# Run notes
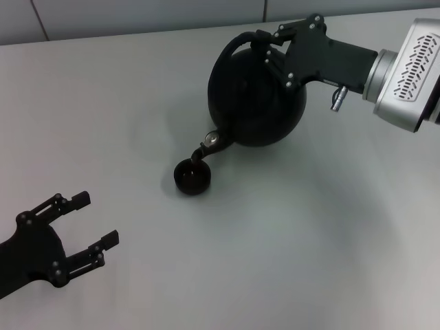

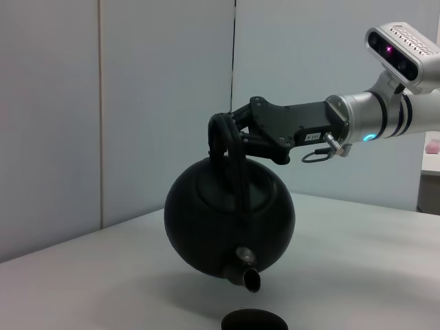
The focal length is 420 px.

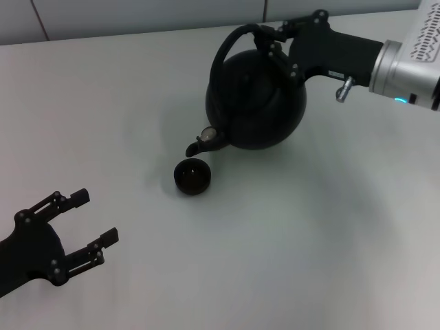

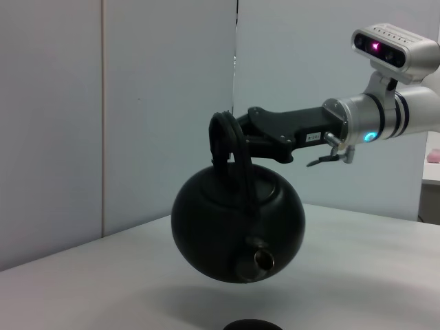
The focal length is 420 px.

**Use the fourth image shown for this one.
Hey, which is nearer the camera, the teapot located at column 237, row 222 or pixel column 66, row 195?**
The teapot located at column 237, row 222

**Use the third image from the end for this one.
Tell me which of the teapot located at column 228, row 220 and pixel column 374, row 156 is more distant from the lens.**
Pixel column 374, row 156

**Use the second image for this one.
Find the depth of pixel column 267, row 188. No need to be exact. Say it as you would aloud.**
Thirty-eight centimetres

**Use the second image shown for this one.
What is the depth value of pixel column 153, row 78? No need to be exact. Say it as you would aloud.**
Seventy centimetres

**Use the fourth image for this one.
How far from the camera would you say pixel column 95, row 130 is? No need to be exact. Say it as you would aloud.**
Sixty centimetres

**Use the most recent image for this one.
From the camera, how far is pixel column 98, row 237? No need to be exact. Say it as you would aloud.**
Sixty-three centimetres

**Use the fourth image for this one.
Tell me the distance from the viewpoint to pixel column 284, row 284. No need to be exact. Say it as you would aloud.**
Forty-eight centimetres

